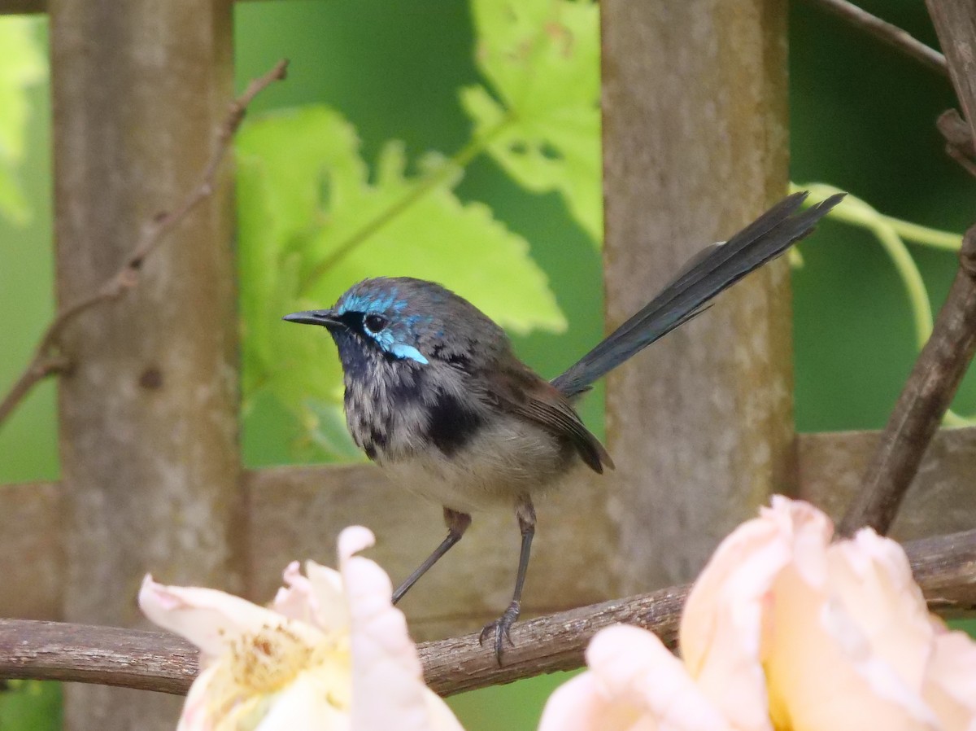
The camera is separated from the bird @ (494,399) by thirty-one centimetres.
The actual distance between the bird @ (494,399) and the point at (807,578) is close to sixteen centimetres.
Along the camera's viewing axis, the point at (189,212) is thirty-one centimetres out.
Of the point at (807,578) and the point at (651,389), the one farther from the camera is the point at (651,389).
The distance between the lens and the point at (125,49) is thirty-one centimetres.
Measured point to point, the point at (189,212) and the point at (125,49) are three centimetres apart.
